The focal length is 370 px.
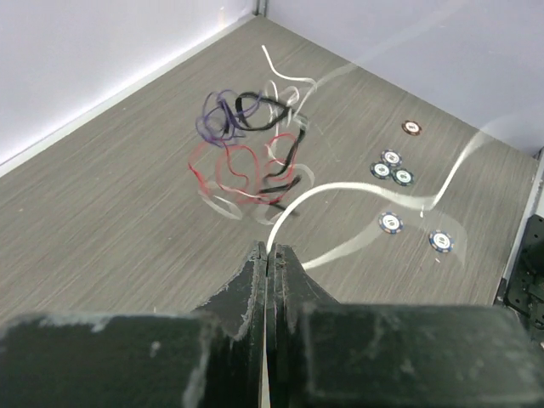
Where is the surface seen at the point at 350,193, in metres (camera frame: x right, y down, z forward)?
(0.133, -0.018, 0.619)

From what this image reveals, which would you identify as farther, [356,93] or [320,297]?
[356,93]

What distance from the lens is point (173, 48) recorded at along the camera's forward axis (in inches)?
30.00

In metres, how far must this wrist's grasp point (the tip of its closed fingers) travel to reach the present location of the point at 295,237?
0.412

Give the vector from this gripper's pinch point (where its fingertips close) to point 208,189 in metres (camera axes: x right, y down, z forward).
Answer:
(-0.101, -0.041, 0.440)

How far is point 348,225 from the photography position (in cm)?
58.2

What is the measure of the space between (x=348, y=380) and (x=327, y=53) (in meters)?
0.896

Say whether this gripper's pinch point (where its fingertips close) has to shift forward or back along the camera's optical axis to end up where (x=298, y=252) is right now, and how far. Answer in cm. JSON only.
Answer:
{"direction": "forward", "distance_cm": 39.6}

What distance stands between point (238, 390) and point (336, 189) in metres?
0.577

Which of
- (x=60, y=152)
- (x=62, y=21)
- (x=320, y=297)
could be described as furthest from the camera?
(x=60, y=152)

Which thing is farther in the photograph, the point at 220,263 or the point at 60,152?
the point at 60,152

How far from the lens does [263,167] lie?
0.628 m

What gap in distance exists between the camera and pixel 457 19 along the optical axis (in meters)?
0.693

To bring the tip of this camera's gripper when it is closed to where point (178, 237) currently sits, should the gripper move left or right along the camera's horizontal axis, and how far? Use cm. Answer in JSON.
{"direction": "left", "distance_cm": 13.6}

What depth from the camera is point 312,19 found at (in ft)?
2.875

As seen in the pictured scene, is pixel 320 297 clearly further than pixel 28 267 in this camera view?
No

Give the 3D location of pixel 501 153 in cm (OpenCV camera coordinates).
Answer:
(46.0, -10.1, 72.3)

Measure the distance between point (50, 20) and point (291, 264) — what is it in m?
0.595

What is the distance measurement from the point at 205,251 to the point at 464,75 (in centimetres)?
64.0

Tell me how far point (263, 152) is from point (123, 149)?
0.233 metres

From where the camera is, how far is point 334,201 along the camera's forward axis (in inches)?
23.87

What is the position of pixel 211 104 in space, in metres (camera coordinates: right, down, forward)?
(-0.115, -0.189, 0.700)

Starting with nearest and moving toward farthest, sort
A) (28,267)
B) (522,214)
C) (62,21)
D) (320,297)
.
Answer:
(320,297) → (28,267) → (62,21) → (522,214)

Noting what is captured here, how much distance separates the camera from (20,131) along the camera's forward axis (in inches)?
22.84

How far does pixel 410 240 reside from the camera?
0.581m

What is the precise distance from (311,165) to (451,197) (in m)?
0.256

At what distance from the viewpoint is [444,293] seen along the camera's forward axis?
0.535m
